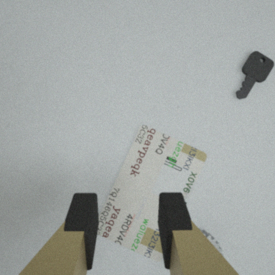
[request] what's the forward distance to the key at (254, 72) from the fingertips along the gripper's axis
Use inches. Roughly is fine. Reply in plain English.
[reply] The remaining forward travel before the fingers are even with the key at (254, 72) is 4in.
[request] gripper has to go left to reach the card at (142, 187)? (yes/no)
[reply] No
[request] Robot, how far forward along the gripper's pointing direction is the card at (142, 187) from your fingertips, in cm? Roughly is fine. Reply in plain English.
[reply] The approach-axis offset between the TCP and the card at (142, 187) is 6cm.
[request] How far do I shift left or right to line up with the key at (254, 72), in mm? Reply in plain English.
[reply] The left/right gap between the gripper fingers and the key at (254, 72) measures 94mm right.
